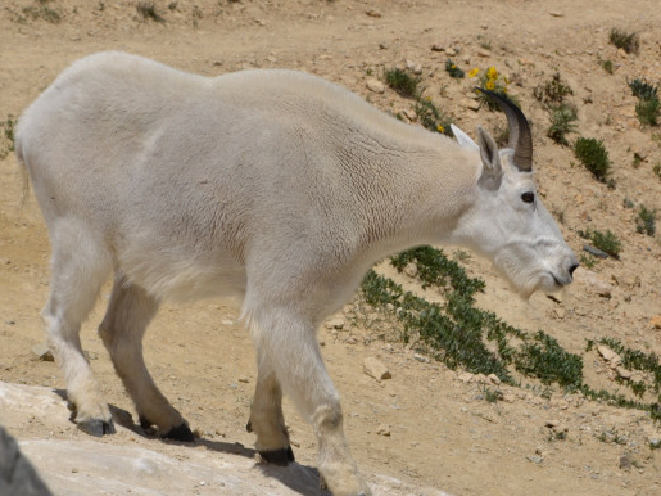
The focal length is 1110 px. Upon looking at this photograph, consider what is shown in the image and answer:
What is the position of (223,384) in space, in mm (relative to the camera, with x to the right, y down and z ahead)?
(-943, 1210, 9761)

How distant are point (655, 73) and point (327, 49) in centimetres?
668

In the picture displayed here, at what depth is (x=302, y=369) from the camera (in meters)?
6.68

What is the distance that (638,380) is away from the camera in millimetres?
12859

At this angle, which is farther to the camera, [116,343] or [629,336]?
[629,336]

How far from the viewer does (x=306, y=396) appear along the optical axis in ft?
22.0

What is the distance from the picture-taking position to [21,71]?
1482 centimetres

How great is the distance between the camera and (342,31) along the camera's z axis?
1868cm

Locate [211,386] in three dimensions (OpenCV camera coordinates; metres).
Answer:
(-1.04, 1.21, 9.63)

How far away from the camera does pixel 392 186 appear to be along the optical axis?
709 centimetres

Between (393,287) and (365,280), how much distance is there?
34cm

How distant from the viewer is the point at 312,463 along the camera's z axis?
8.39 metres

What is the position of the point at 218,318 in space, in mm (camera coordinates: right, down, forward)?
(-1135, 711, 11206)

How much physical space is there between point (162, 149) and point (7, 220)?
522 cm

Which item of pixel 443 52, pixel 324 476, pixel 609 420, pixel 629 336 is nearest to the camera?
pixel 324 476

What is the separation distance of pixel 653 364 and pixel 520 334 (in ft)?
6.16

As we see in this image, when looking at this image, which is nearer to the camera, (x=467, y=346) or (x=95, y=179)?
(x=95, y=179)

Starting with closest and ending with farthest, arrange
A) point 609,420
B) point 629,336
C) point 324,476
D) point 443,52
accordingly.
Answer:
point 324,476 → point 609,420 → point 629,336 → point 443,52

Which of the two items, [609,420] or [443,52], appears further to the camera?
[443,52]

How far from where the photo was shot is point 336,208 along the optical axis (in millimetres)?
6856

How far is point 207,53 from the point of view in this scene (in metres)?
16.9

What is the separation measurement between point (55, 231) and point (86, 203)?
0.41m

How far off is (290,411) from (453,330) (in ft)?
9.10
